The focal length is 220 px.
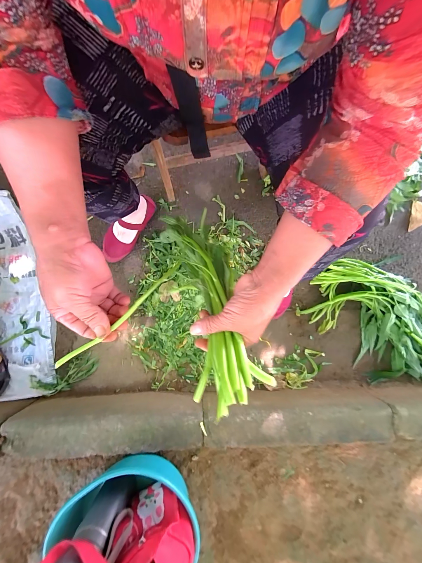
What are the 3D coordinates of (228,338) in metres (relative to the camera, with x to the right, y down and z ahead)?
(0.022, 0.071, 0.267)

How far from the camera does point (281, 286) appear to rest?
9.53 inches

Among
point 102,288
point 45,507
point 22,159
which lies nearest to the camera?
point 22,159

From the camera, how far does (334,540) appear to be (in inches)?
21.74

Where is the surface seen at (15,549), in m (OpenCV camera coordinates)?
(-0.484, 0.661, 0.532)

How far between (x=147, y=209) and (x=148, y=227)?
0.219 feet

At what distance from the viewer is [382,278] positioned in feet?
2.13

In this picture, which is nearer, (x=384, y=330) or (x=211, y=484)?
(x=211, y=484)

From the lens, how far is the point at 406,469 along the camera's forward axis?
0.58 metres

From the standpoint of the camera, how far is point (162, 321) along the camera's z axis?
67.9 centimetres

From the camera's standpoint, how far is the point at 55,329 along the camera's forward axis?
26.72 inches

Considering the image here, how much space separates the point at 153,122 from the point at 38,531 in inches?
38.18

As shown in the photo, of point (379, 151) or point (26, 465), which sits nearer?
point (379, 151)

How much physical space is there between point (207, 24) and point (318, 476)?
0.87 meters

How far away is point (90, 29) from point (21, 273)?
2.191 ft

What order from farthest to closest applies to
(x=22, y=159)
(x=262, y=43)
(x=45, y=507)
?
(x=45, y=507) → (x=22, y=159) → (x=262, y=43)

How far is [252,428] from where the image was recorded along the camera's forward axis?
545 mm

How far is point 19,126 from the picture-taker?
0.672ft

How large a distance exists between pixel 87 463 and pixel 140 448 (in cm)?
15.3

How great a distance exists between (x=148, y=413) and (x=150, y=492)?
0.16m

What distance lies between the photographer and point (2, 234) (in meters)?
0.67

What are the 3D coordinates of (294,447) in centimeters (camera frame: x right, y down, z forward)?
(21.8, 43.6, 56.7)
